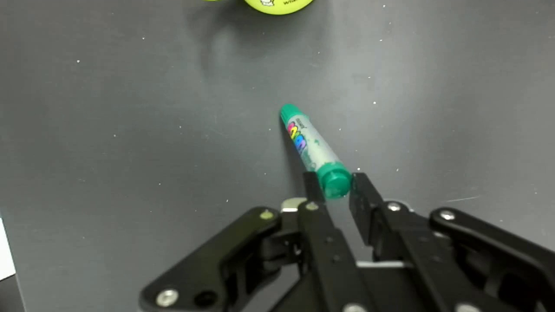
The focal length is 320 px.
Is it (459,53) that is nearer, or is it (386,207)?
(386,207)

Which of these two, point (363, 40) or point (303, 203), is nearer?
point (303, 203)

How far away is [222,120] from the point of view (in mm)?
284

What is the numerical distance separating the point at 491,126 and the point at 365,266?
21.8cm

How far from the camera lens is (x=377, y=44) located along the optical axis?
26.8 centimetres

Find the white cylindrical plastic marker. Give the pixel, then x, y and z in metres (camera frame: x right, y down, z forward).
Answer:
(315, 145), at (0.023, -0.008, 0.200)

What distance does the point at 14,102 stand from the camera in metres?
0.316

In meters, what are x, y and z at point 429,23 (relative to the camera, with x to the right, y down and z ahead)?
(0.124, -0.111, 0.262)

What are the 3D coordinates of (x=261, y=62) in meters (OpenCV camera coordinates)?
(-0.016, -0.085, 0.282)

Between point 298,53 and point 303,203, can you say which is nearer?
point 303,203

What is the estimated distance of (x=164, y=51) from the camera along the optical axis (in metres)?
0.295

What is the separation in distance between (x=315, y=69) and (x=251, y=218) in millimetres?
189

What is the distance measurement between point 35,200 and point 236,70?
0.233 m

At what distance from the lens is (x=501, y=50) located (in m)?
0.253

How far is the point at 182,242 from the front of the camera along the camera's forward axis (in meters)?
0.285

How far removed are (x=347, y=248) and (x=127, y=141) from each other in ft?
0.860

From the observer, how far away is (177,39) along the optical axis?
294 millimetres

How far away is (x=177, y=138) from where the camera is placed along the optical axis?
290 millimetres
